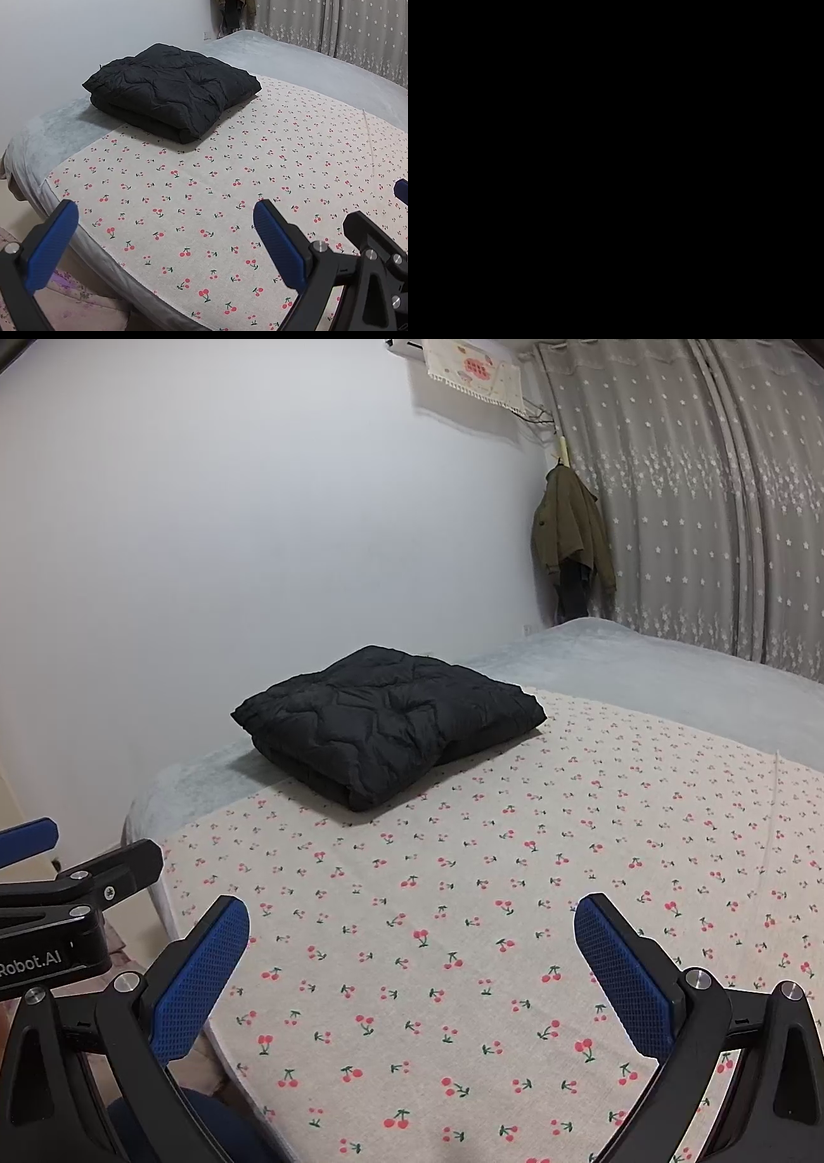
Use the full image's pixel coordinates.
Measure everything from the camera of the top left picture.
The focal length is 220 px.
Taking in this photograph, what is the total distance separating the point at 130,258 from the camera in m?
0.222

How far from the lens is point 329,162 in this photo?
1.218 feet

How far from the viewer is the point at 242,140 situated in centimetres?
39.9

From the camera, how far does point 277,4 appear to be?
70.59 inches

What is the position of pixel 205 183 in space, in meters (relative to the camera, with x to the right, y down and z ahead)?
(0.002, 0.027, 0.316)

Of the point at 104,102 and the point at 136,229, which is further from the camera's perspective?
the point at 104,102

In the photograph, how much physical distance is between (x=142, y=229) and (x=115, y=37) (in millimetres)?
1185

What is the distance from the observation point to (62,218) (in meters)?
0.083

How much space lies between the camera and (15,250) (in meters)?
0.052

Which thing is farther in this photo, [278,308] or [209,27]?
[209,27]

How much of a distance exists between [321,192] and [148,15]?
1.416 meters

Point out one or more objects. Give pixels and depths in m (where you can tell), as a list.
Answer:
- cherry-print sheet (244, 188): 0.316 m
- floral cushion (61, 307)
- grey bedcover (61, 128): 0.389 m
- black quilted jacket (173, 93): 0.384 m

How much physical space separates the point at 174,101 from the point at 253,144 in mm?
165

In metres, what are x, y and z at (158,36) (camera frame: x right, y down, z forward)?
(-0.292, -0.910, 1.286)

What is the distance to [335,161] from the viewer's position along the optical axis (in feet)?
1.229

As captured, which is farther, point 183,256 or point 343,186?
point 343,186

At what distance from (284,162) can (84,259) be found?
0.355 meters

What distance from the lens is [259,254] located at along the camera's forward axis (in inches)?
9.59
